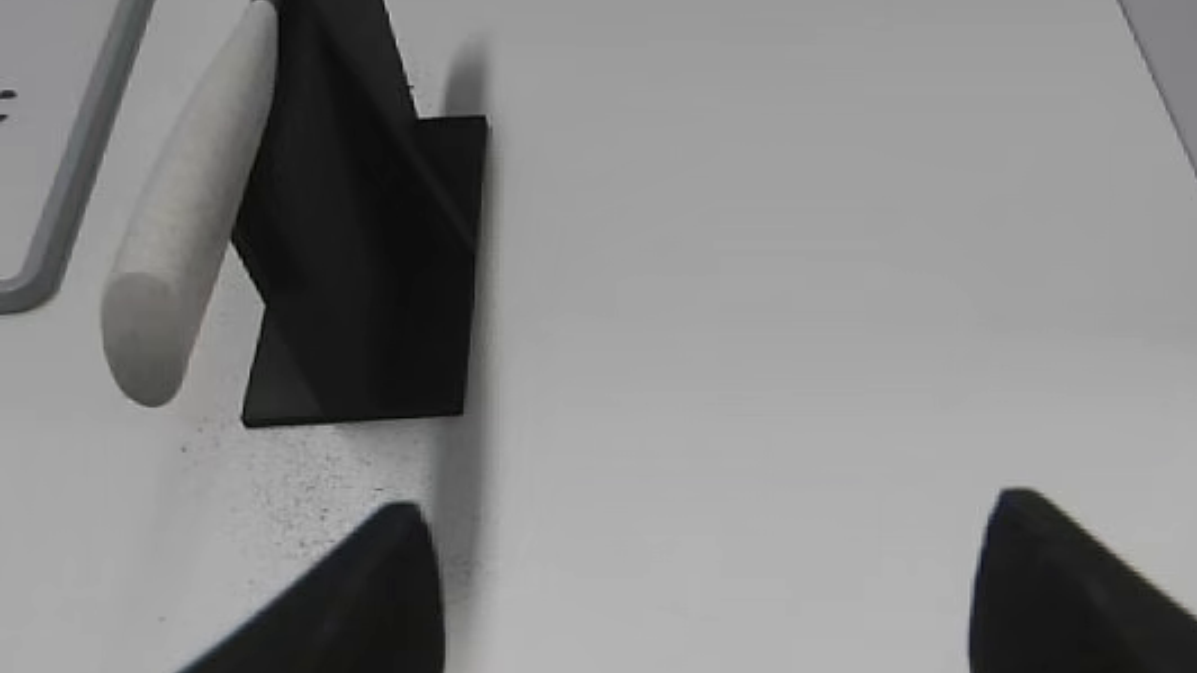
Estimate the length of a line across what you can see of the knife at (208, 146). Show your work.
Real size ≈ 2.1 cm
Edge pixels: (172, 134), (253, 161)
Size in the image = √((253 - 172)² + (161 - 134)²) = 85 px
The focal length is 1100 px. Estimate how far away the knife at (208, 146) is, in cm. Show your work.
Depth = focal length · real size / size in the image = 1100 · 2.1 / 85 = 27.2 cm
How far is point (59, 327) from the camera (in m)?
0.424
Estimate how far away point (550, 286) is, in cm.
43.0
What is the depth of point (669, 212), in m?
0.452
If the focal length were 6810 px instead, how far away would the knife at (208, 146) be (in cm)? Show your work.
Depth = focal length · real size / size in the image = 6810 · 2.1 / 85 = 168.2 cm
